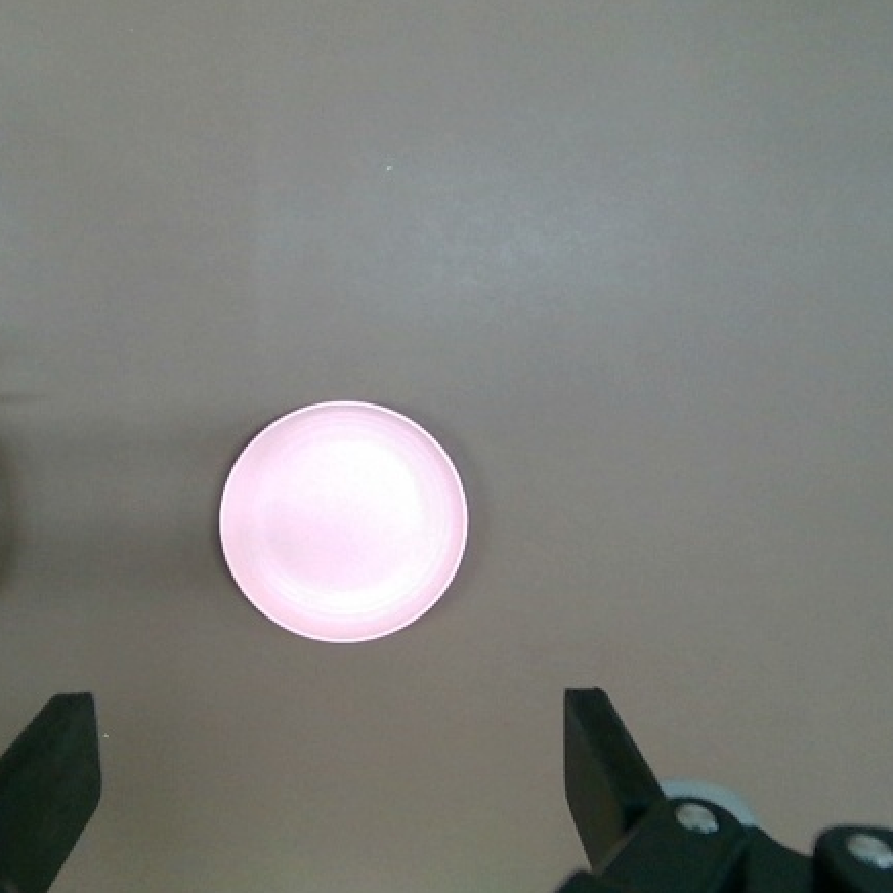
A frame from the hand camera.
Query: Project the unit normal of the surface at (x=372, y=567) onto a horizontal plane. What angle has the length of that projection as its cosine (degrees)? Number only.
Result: 89
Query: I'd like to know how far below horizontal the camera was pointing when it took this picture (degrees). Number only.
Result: 79
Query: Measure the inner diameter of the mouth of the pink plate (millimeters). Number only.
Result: 180
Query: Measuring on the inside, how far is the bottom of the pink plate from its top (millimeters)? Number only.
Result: 12
